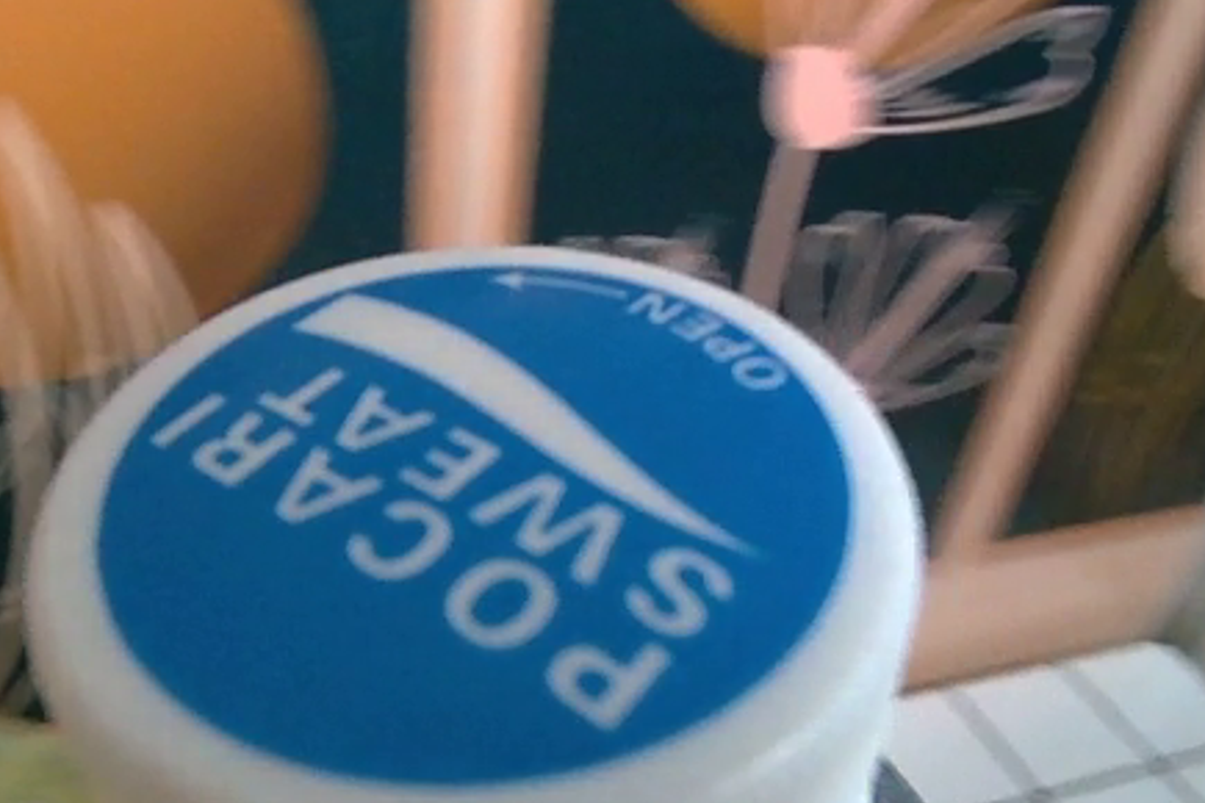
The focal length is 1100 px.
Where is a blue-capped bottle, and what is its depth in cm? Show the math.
Location: (475, 588)
Opposite edges: (46, 696), (888, 709)
Size in pixels = √((888 - 46)² + (709 - 696)²) = 842 px
True size ≈ 4.6 cm
Distance from the camera = focal length · true size / size in pixels = 1100 · 4.6 / 842 = 6.0 cm
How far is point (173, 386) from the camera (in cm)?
7.3
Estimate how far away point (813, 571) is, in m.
0.06
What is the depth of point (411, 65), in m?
0.41
